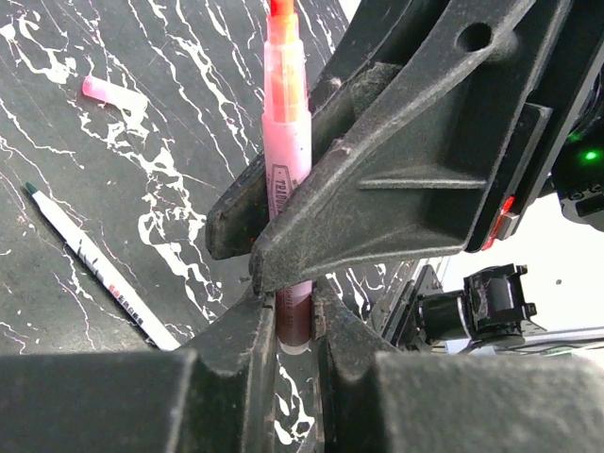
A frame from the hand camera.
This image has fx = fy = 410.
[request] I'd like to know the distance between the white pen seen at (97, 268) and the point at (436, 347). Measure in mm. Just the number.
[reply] 464
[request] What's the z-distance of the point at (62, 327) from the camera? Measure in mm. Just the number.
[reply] 209
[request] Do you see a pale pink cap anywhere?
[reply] yes
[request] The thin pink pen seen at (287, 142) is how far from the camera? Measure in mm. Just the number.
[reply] 91
